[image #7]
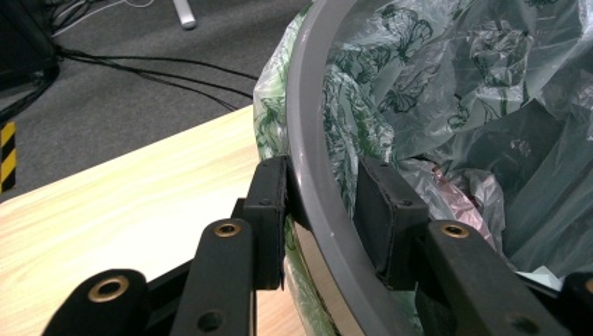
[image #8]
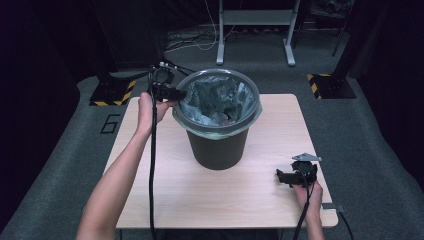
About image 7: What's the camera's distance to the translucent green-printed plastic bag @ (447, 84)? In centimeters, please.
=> 21.3
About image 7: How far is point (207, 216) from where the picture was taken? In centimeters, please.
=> 37.8
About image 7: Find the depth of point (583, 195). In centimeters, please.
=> 21.1
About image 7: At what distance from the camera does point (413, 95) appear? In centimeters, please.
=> 21.4
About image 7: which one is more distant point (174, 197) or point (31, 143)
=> point (31, 143)
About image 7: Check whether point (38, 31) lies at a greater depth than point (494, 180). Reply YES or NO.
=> YES.
